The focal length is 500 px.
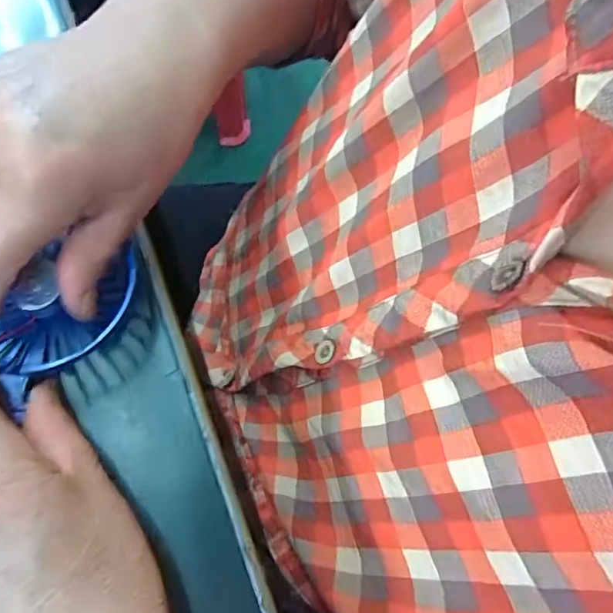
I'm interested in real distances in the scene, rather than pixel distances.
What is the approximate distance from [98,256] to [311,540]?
0.173 m

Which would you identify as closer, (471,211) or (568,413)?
(568,413)

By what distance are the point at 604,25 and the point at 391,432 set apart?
154mm

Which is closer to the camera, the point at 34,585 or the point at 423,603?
the point at 34,585

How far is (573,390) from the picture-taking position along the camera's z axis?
0.564ft

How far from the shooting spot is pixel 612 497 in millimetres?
159

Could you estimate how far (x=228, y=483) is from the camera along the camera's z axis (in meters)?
0.221

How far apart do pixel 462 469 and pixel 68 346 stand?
0.176 meters

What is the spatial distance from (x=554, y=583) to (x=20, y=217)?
0.218 metres

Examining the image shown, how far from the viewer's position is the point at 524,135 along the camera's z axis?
0.636 feet

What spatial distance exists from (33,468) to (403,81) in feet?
0.680

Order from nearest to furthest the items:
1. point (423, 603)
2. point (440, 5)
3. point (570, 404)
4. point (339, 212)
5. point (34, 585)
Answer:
point (34, 585) < point (570, 404) < point (423, 603) < point (440, 5) < point (339, 212)

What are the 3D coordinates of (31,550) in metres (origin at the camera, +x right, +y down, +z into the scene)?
(-0.081, 0.073, 0.132)

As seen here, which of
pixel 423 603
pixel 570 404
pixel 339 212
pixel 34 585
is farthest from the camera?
pixel 339 212

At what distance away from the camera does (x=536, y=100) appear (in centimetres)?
18.9

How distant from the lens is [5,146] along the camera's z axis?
0.163 m

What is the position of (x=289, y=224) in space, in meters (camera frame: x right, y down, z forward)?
(-0.013, -0.045, 0.292)

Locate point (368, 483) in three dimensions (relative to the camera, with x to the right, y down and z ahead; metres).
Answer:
(0.026, 0.082, 0.234)

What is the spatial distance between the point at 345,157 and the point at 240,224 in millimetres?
126

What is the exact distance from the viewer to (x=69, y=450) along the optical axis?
0.574 feet

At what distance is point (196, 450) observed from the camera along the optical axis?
0.241m

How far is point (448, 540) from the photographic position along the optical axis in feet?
0.672

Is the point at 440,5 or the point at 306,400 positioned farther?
the point at 306,400
